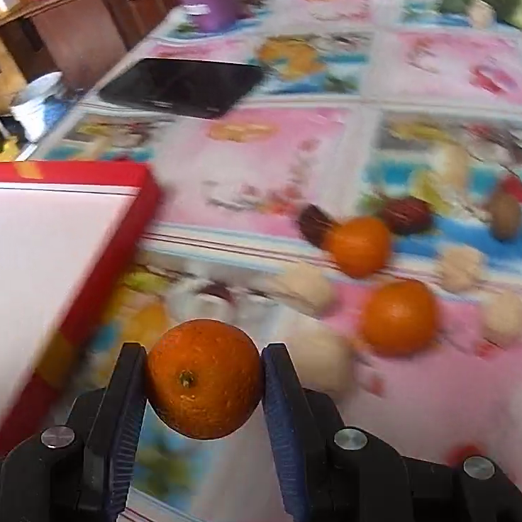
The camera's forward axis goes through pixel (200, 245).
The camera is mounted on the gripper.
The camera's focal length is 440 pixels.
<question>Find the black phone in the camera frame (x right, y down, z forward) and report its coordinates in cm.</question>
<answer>[-3.2, -14.9, 39.2]</answer>
